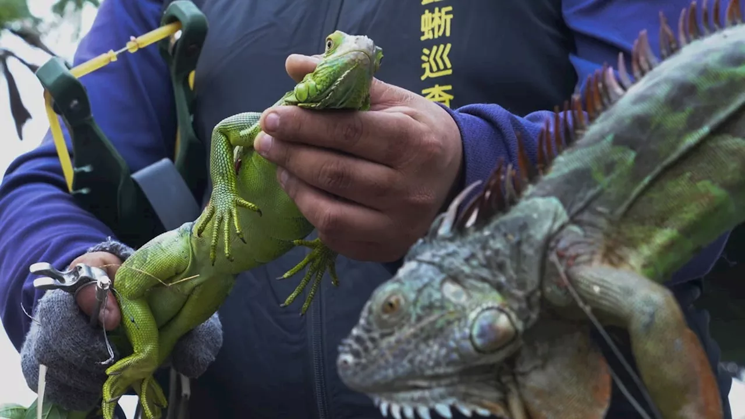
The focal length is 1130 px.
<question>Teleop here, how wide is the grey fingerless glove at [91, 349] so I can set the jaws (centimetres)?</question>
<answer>10.5</answer>
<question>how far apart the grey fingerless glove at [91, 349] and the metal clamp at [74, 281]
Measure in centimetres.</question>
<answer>6.2</answer>
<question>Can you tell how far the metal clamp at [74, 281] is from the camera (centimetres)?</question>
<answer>71.4</answer>
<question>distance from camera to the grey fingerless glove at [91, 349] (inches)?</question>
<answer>29.7</answer>
